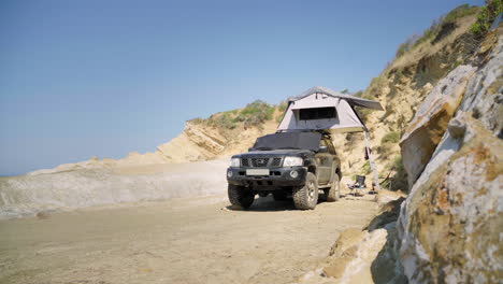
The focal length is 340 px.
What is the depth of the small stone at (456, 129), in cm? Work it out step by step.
Edge pixels: (456, 118), (456, 138)
Physical span: about 13.1 cm
Span in the image = 138 - 118 = 20 px
Distance = focal length * physical span / span in the image = 340 * 13.1 / 20 = 222.7 cm
